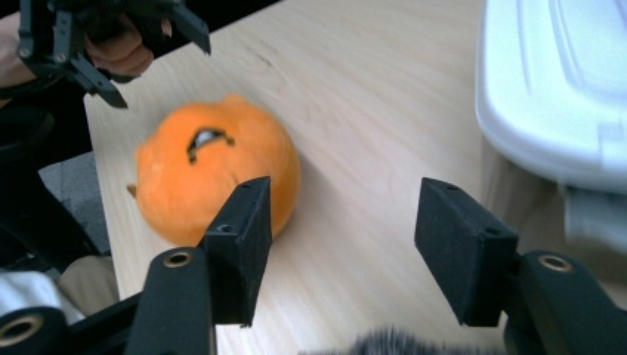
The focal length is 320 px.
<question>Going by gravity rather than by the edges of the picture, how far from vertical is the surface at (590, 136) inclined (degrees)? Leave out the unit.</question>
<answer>86</answer>
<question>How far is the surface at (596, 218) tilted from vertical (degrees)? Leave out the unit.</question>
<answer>44</answer>
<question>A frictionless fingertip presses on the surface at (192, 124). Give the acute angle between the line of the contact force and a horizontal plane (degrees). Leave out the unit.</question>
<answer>87</answer>
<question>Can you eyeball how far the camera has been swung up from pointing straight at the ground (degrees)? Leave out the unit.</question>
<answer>42</answer>
